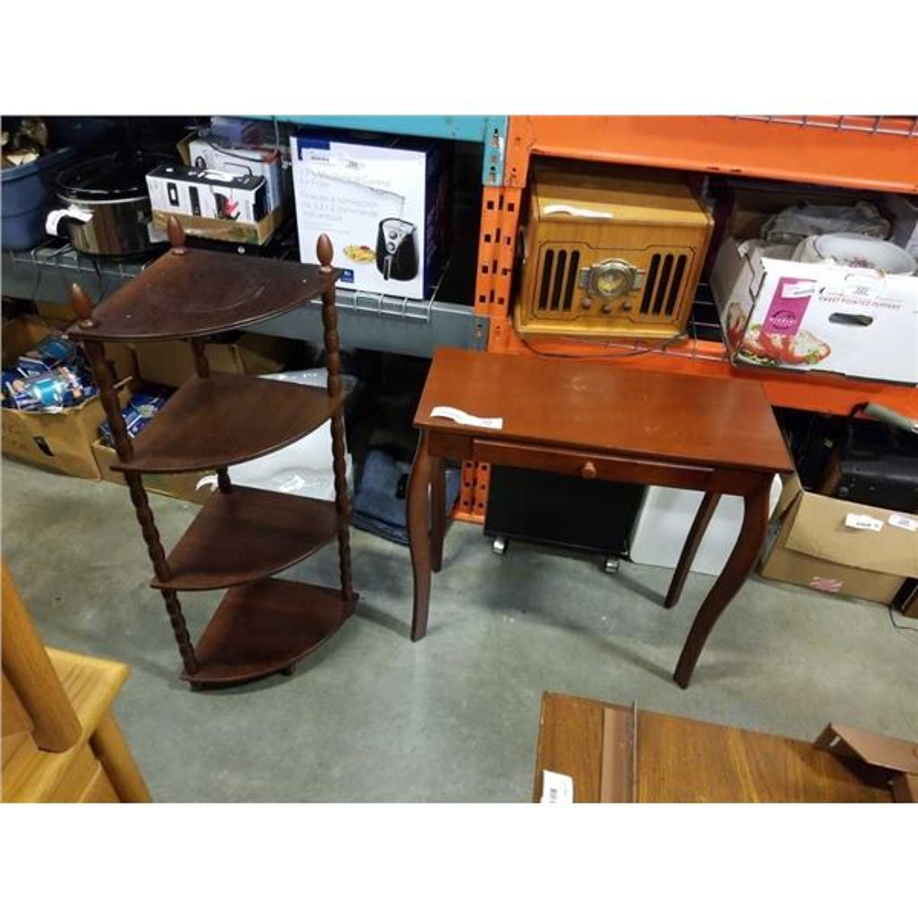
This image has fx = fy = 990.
**0.5 metres wide hole, the slow cooker pass or not
A) No B) Yes**
B

**Out of the black pot lid and the price tag seen at (465, 418), which has the greater longest dimension?
A) the black pot lid B) the price tag**
A

**is the vintage wooden radio thinner than 0.3 metres across
A) Yes B) No**
B

**Of the slow cooker and the price tag seen at (465, 418), which is a longer way from the camera?
A) the price tag B) the slow cooker**
B

